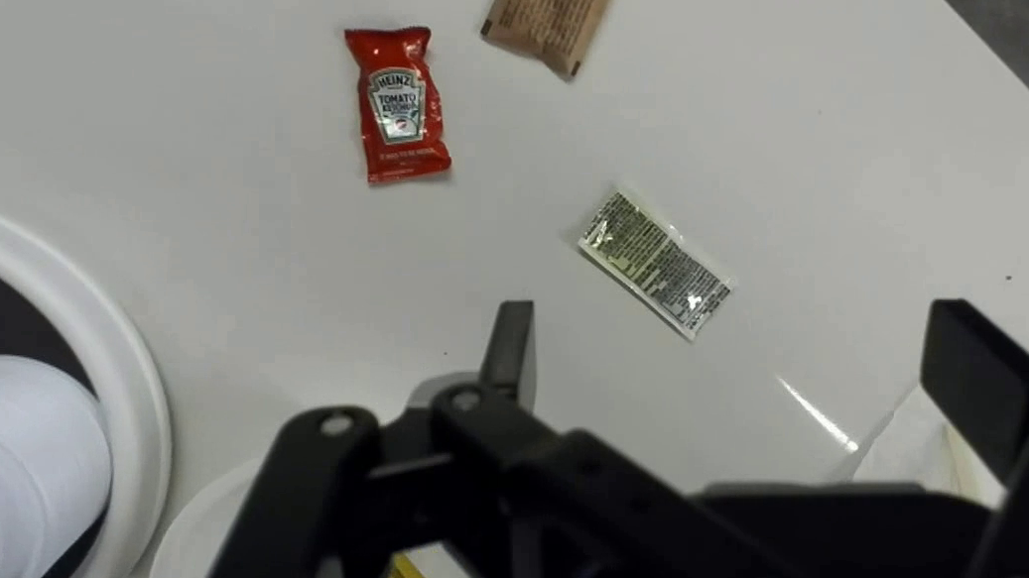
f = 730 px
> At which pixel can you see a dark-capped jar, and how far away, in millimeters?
I don't see any dark-capped jar in this image.
> Depth reading at the round tray at [120, 347] (millimeters)? Use a full sentence.
The round tray at [120, 347] is at a depth of 328 mm.
> More than 17 mm wide: is that true of the silvery packet?
yes
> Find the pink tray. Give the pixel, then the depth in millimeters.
I can't spot any pink tray.
> Give the pixel coordinates of the red sachet.
[399, 106]
